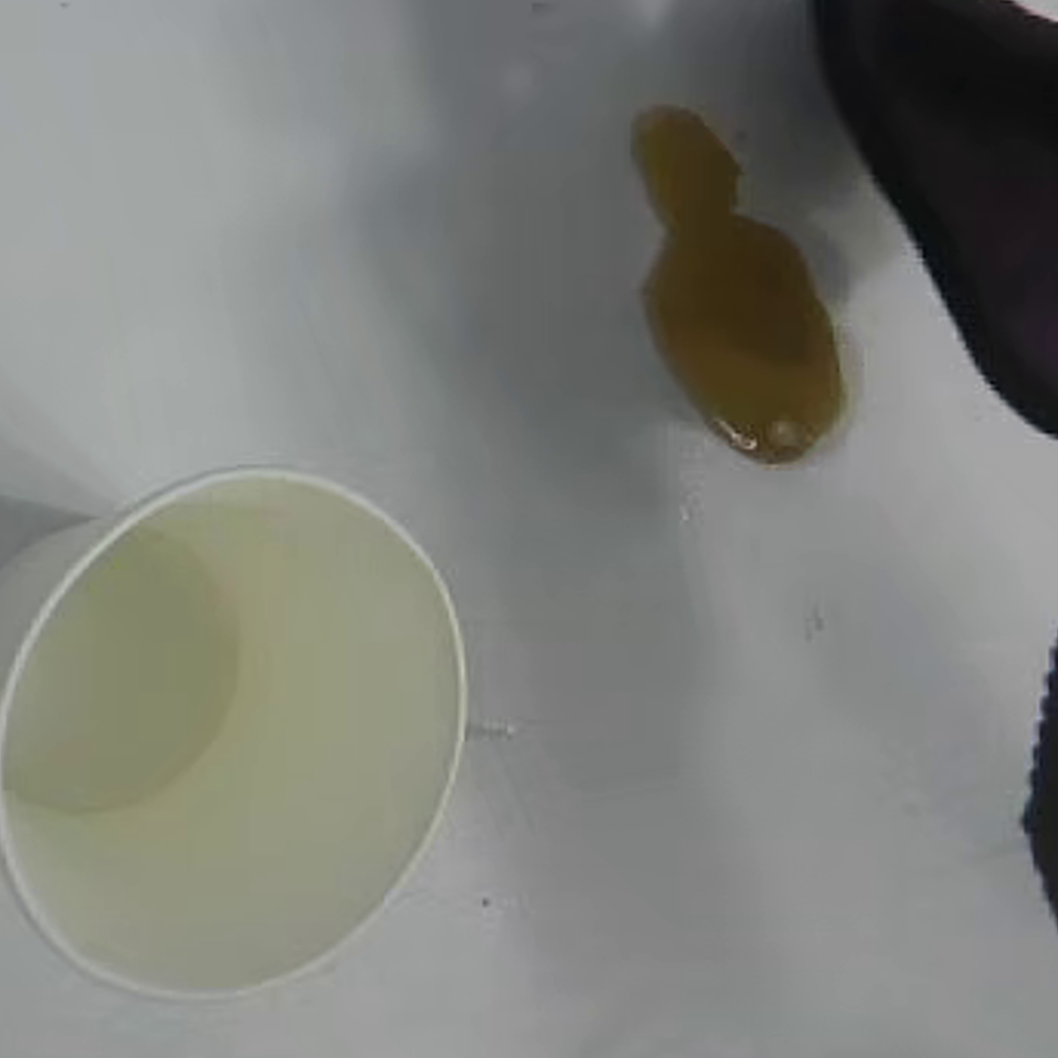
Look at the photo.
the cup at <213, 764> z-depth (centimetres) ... 30
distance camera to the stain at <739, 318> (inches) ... 15
